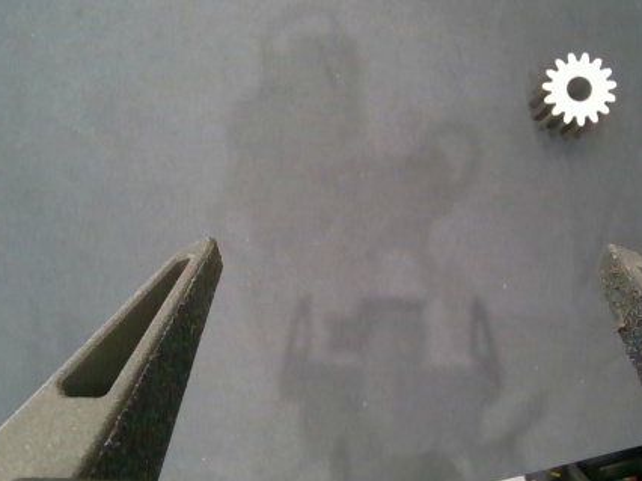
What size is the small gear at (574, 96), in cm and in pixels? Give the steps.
True size ~ 4.5 cm
Endpoints: (556, 130), (595, 59)
Apparent size = sqrt((595 - 556)**2 + (130 - 59)**2) = 81 px
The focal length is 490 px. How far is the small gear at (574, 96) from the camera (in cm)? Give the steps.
Distance from the camera = focal length * true size / apparent size = 490 * 4.5 / 81 = 27.2 cm
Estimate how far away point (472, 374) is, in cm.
30.2
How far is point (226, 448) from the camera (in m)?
0.30
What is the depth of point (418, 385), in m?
0.30
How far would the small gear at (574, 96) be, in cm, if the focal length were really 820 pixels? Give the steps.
Distance from the camera = focal length * true size / apparent size = 820 * 4.5 / 81 = 45.6 cm
